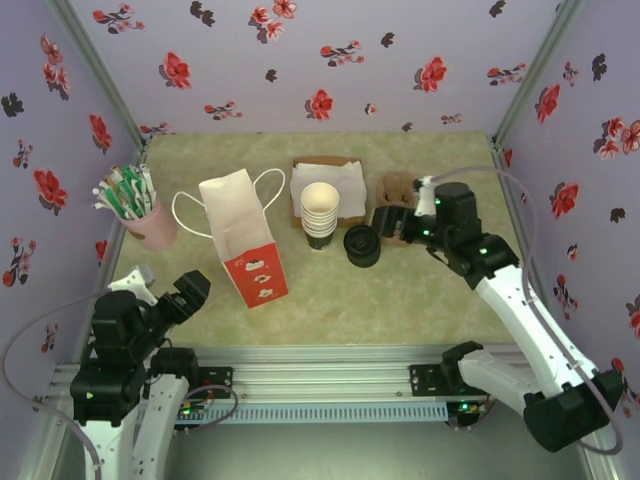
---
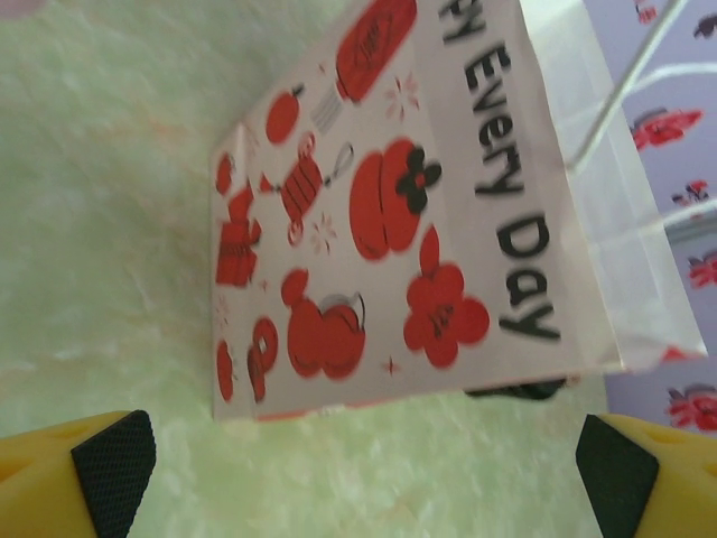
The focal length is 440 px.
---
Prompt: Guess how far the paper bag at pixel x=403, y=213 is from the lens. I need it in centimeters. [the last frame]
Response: Approximately 19.4 cm.

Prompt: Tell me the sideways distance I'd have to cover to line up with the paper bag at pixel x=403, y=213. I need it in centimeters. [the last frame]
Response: Right: 1.7 cm.

